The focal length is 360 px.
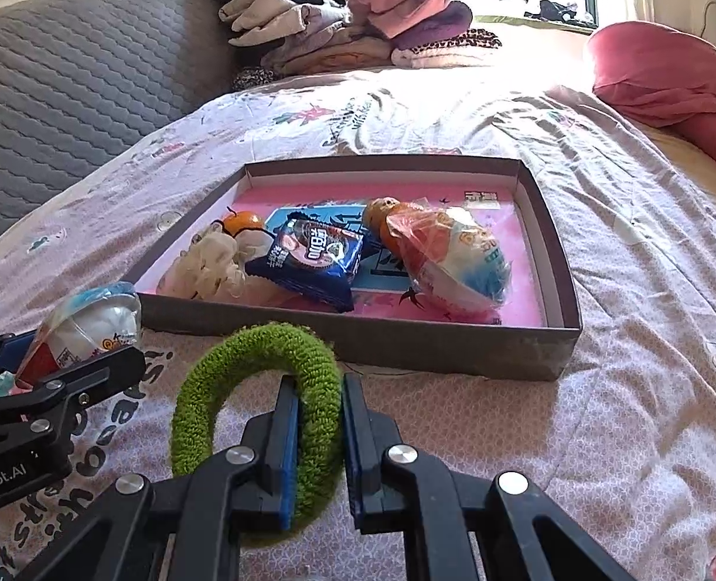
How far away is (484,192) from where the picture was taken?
0.318 metres

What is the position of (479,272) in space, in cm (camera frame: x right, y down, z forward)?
(6.3, -0.9, 17.8)

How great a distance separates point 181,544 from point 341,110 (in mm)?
645

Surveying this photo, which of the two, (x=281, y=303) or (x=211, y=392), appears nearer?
(x=211, y=392)

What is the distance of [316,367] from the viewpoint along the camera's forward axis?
11.1 cm

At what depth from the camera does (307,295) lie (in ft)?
0.702

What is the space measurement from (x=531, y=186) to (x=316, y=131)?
0.349m

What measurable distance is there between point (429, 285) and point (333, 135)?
0.377 meters

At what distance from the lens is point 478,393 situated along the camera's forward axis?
0.557 ft

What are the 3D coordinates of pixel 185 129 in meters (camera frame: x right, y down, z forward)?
(-0.370, -0.357, 0.666)

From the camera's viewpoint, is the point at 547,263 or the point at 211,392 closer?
the point at 211,392

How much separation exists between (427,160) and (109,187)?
51.5 cm

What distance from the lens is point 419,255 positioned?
7.46 inches

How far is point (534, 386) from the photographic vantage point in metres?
0.168

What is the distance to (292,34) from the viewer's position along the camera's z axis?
3.323 feet

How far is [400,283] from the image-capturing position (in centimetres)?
23.5

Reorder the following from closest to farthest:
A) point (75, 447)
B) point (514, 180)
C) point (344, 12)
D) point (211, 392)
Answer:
point (211, 392), point (75, 447), point (514, 180), point (344, 12)

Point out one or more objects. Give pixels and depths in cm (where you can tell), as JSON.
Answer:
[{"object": "blue snack pack", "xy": [314, 258], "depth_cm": 21.0}, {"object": "fuzzy green ring", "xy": [256, 351]}, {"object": "crumpled white bag", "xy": [209, 270], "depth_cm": 20.7}, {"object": "grey quilted headboard", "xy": [4, 106]}, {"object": "tray", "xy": [555, 287], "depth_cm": 19.7}]
